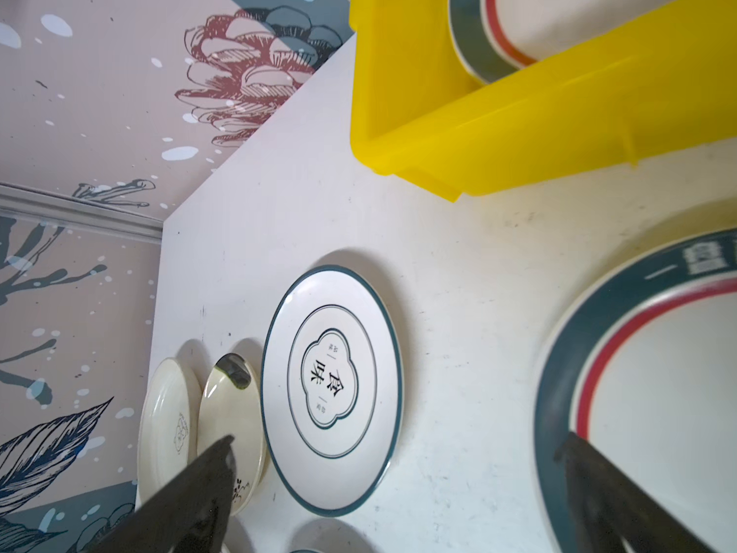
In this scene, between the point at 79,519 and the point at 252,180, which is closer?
the point at 252,180

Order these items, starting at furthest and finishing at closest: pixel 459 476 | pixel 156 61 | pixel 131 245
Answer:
1. pixel 131 245
2. pixel 156 61
3. pixel 459 476

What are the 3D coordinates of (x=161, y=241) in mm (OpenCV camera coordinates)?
(-448, -73, 774)

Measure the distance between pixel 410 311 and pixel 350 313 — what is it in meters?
0.059

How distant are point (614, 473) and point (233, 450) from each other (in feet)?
1.360

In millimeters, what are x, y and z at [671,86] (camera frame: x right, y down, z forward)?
(104, -61, 101)

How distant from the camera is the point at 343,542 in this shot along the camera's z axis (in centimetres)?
26.6

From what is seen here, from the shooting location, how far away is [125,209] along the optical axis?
70.6cm

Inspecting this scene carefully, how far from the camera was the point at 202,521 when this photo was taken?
8.6 cm

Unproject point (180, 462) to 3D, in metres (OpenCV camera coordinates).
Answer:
(-0.254, 0.238, 0.490)

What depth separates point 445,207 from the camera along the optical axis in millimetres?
234

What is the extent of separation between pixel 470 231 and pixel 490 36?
4.34 inches

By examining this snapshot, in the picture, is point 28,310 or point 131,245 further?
point 131,245

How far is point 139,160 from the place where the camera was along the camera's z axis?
571mm

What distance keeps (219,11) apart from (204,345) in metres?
0.387

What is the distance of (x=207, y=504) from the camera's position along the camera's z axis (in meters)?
0.086

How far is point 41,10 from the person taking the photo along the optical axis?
13.86 inches

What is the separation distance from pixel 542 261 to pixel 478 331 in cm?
5.6

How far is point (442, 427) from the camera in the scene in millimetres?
216

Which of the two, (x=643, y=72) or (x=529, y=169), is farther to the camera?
(x=529, y=169)

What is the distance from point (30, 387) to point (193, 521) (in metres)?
0.747

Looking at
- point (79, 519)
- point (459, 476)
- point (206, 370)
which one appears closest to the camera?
point (459, 476)

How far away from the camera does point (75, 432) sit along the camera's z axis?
63.6 cm
